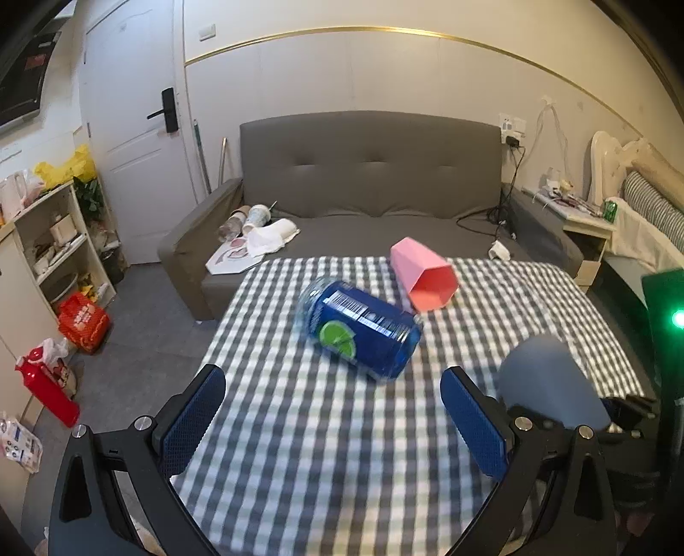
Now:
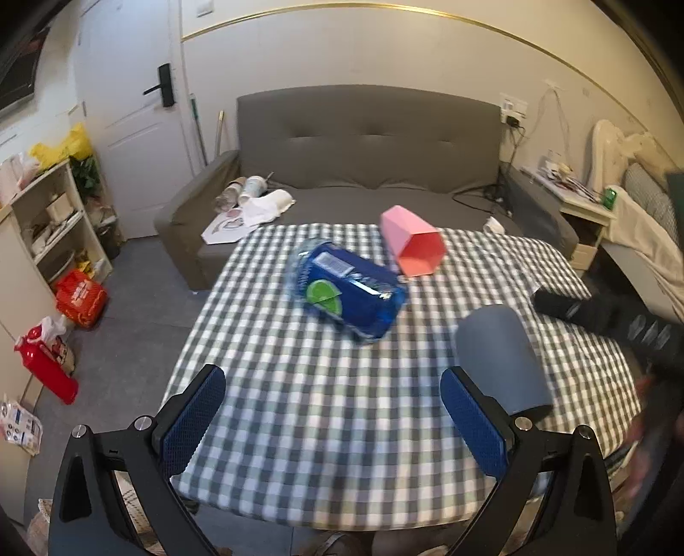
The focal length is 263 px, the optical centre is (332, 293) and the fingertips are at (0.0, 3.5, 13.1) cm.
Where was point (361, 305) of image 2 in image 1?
[376, 346]
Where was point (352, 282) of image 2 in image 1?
[366, 323]
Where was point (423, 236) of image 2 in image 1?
[435, 270]
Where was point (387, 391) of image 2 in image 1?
[404, 433]
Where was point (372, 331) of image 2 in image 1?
[387, 373]
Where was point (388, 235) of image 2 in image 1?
[398, 268]
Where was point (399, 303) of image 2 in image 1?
[414, 342]
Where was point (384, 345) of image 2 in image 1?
[399, 385]
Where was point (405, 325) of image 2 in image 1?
[419, 363]
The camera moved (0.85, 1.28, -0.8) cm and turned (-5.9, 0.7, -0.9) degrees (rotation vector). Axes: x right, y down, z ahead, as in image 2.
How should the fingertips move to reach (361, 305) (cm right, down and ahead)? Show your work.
Match in image 1: (376, 346)
Lens distortion: too large to triangulate
Depth by eye ~ 21.8 cm
Right of the camera = (x - centre x) * depth / focal length = (361 - 332) * 21.8 / 263 = 2.4 cm
Down from the camera = (y - centre y) * depth / focal length = (305 - 293) * 21.8 / 263 = 1.0 cm
Offset = (right, down, depth) - fingertips = (2.4, 1.0, 21.8) - (0.0, 3.5, 13.1) = (2.4, -2.5, 8.7) cm
Is that point where the fingertips would close? no
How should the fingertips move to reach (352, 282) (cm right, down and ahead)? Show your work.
Match in image 1: (366, 323)
Lens distortion: too large to triangulate
Depth by eye ~ 22.3 cm
Right of the camera = (x - centre x) * depth / focal length = (352 - 332) * 22.3 / 263 = 1.7 cm
Down from the camera = (y - centre y) * depth / focal length = (282 - 293) * 22.3 / 263 = -0.9 cm
Offset = (right, down, depth) - fingertips = (1.7, -0.9, 22.3) - (0.0, 3.5, 13.1) = (1.7, -4.4, 9.2) cm
Is that point where the fingertips would close? no
